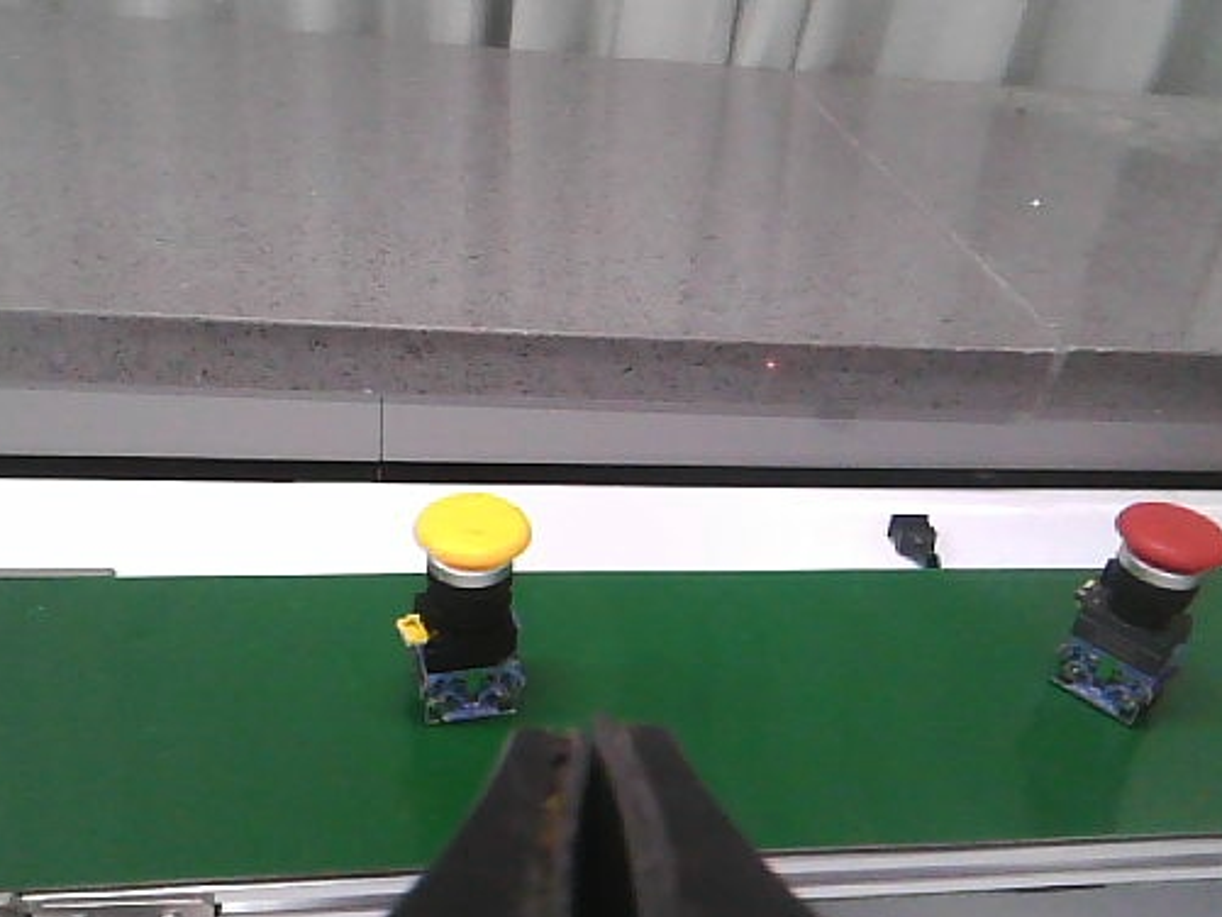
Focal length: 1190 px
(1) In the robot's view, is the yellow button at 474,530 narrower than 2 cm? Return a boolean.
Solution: False
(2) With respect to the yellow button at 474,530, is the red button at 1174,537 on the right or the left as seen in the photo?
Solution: Right
